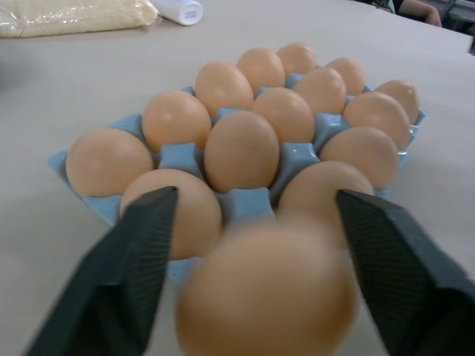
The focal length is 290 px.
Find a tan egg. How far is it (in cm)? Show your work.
Position in the image: (106, 159)
Edges: (72, 188), (136, 137)
Apparent size = √((136 − 72)² + (188 − 137)²) = 82 px
Real size ≈ 3.7 cm
Distance from the camera = focal length × real size ÷ apparent size = 290 × 3.7 ÷ 82 = 13.1 cm
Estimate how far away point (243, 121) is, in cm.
14.2
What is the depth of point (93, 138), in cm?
13.0
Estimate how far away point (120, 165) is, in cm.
12.9
